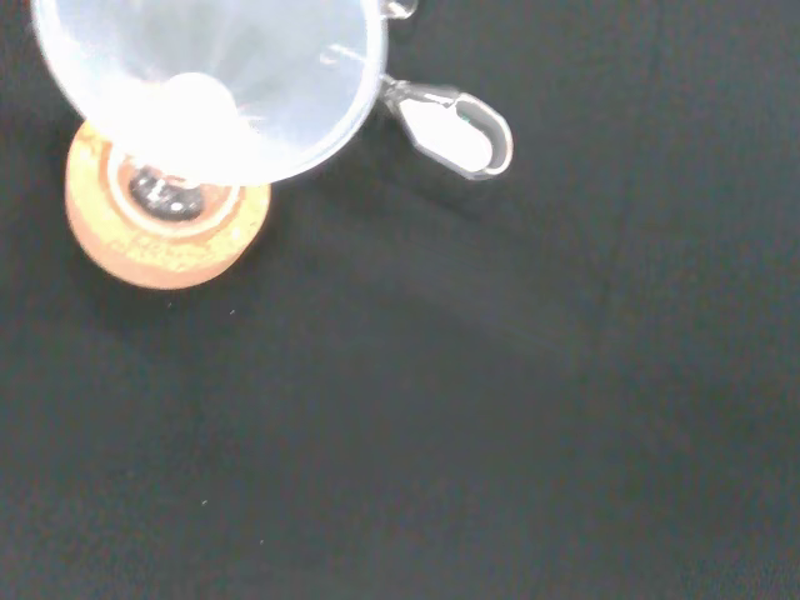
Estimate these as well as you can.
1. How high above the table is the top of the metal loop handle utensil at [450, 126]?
1.8 centimeters.
